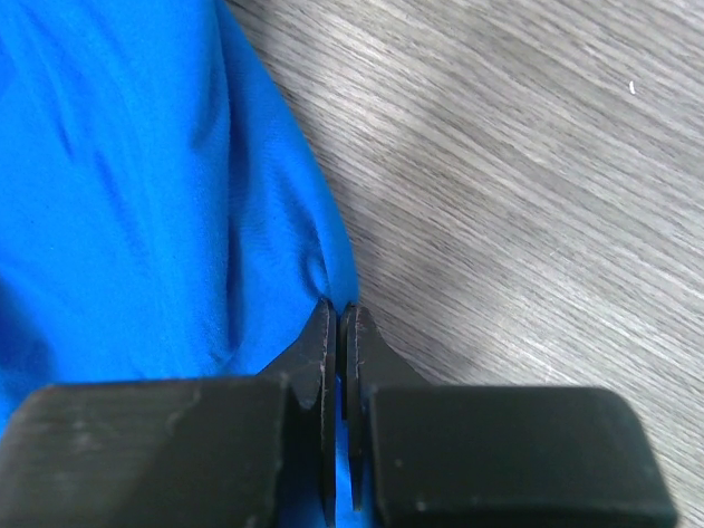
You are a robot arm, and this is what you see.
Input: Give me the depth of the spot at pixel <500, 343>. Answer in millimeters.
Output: 144 mm
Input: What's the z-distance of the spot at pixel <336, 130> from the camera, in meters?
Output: 0.136 m
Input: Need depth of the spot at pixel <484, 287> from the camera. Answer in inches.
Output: 5.5 in
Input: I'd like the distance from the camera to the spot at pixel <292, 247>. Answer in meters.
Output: 0.138 m
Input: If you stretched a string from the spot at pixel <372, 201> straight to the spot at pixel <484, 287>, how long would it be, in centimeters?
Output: 4.5 cm
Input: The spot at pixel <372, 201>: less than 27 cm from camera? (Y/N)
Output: Y
